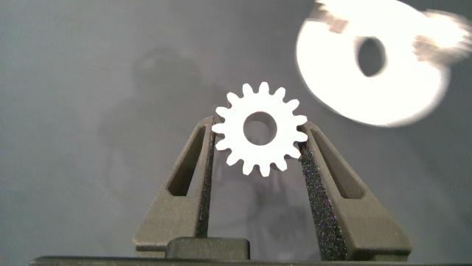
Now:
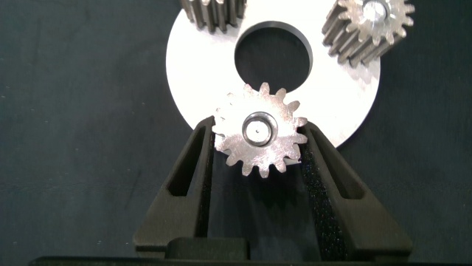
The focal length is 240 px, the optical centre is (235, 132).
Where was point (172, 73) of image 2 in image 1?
[308, 60]
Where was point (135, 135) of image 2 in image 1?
hidden
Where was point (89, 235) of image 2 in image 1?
hidden
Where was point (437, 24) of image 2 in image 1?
out of view
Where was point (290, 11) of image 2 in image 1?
[383, 28]
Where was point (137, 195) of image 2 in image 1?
hidden
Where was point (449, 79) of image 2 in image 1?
out of view
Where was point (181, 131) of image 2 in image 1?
[309, 97]
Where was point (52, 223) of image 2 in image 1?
hidden
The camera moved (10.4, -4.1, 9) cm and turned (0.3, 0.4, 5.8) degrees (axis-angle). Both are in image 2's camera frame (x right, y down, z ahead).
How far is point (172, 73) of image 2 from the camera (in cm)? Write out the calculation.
Same point in image 1: (308, 60)
Lens distortion: small
Corrected for the turn = (308, 60) rotated by (-0.3, -0.4, -5.8) degrees = (299, 55)
Disparity in x = 299 - 172 = 127 px
Pixels from centre = 299 - 235 = 64 px
Depth = (focal length × move right - pixels from centre × move ahead) / disparity = (240 × 10.4 - 64 × 9) / 127 = (2496 - 576) / 127 = 1920 / 127 = 15.1 cm
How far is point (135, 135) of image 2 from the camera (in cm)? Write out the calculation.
Same point in image 1: hidden, so can't triangulate
Depth by eye ≈ 15.3 cm
